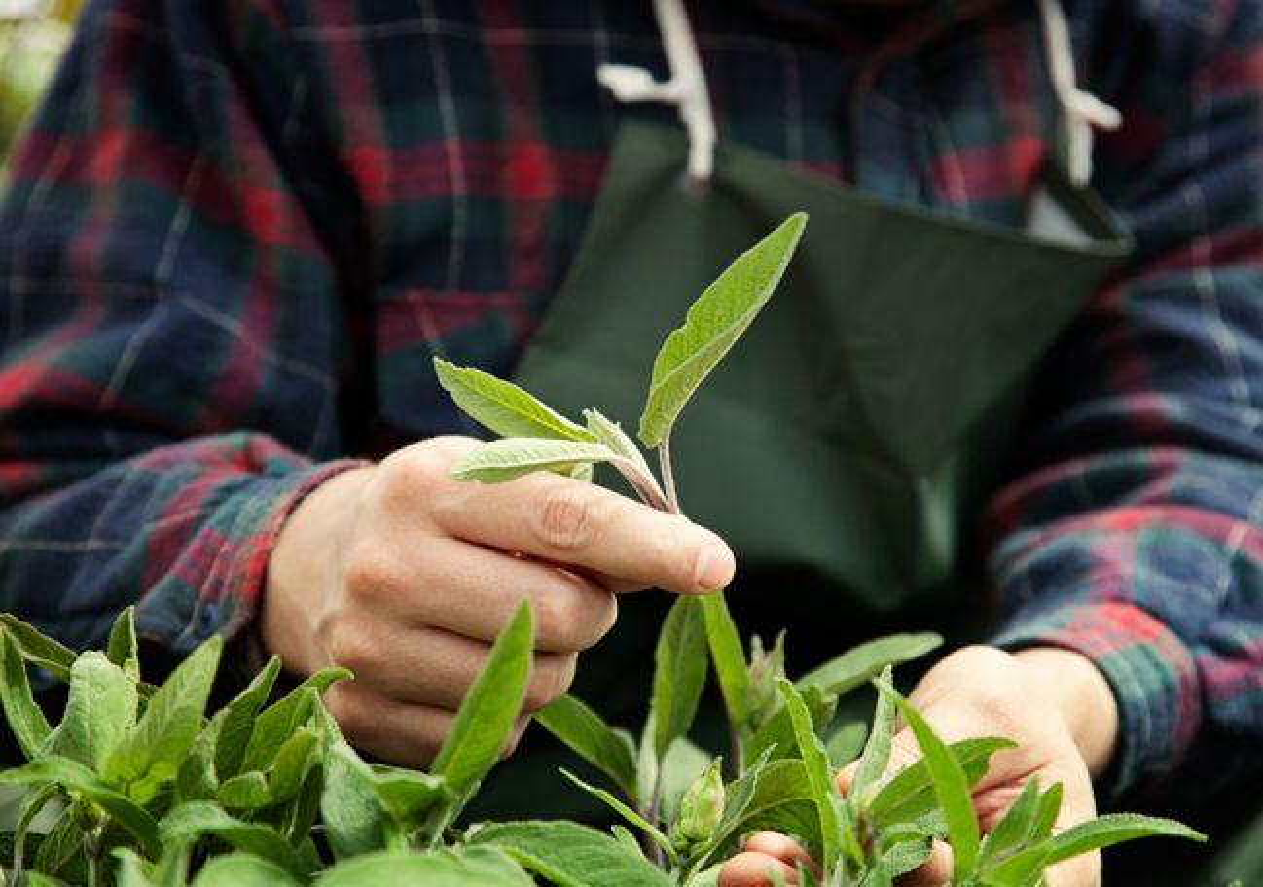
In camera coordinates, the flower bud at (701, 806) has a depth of 0.81 m.
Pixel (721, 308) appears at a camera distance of 0.79 m.
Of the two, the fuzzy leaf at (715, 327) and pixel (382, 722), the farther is pixel (382, 722).
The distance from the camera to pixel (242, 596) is 1.07 m.
